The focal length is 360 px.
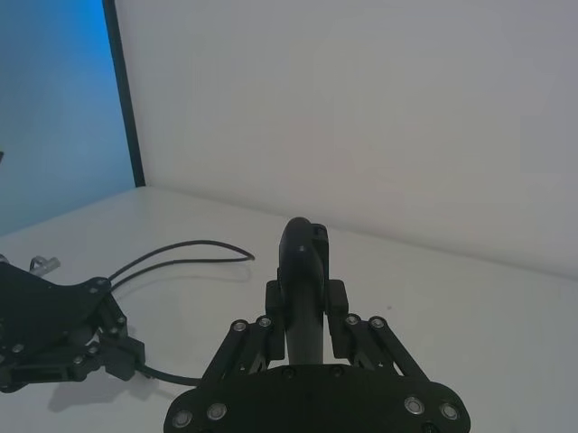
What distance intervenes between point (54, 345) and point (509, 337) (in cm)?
52.1

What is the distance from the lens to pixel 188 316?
489mm

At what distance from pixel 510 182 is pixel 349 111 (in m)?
0.29

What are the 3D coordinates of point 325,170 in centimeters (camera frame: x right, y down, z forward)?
(6.9, -9.0, 70.5)

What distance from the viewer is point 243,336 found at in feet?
0.47

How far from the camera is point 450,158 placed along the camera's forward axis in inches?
23.41

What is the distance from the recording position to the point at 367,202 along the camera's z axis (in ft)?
2.28

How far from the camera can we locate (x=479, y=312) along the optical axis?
0.52m

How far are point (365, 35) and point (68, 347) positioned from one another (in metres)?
0.58

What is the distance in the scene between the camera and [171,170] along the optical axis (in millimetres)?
895

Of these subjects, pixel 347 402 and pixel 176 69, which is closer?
pixel 347 402

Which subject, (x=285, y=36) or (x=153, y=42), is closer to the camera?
(x=285, y=36)

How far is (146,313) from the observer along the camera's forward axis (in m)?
0.49

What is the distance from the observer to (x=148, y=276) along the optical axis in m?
0.56

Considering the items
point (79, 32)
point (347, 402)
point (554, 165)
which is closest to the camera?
point (347, 402)

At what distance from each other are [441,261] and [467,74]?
0.31 meters

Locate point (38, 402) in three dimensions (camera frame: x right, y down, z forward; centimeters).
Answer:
(-26.2, 19.4, 36.5)

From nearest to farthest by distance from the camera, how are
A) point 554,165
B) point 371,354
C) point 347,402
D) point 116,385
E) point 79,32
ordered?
point 347,402 < point 371,354 < point 116,385 < point 554,165 < point 79,32

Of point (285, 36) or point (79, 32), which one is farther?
point (79, 32)

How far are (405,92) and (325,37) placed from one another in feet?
0.55

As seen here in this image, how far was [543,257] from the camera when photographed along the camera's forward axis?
0.59 metres

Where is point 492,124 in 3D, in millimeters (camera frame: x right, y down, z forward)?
(314, -142, 547)

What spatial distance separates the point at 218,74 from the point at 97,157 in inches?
15.37
